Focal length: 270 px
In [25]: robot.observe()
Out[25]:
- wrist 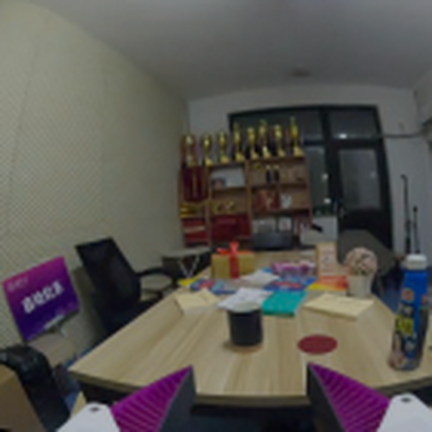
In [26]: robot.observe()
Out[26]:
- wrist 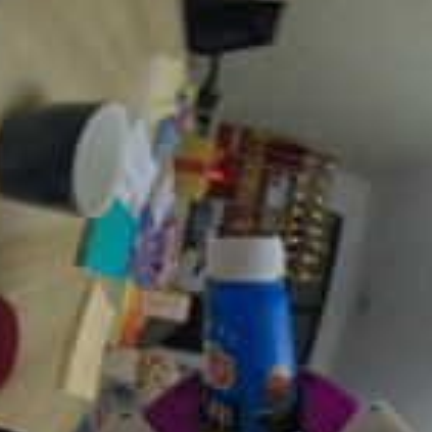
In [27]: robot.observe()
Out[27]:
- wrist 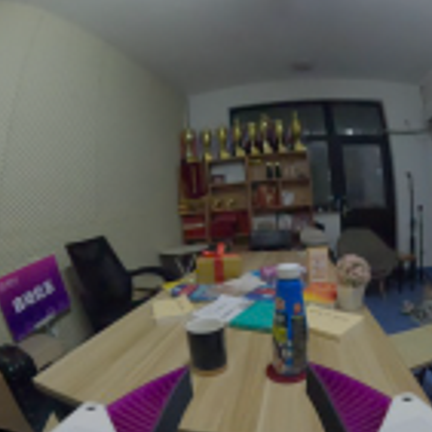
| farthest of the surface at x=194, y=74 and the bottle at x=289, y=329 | the surface at x=194, y=74 |
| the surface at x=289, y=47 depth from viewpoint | 2.66 meters |
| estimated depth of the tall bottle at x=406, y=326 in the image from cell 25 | 0.35 meters |
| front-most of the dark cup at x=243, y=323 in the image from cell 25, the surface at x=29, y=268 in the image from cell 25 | the dark cup at x=243, y=323 in the image from cell 25 |
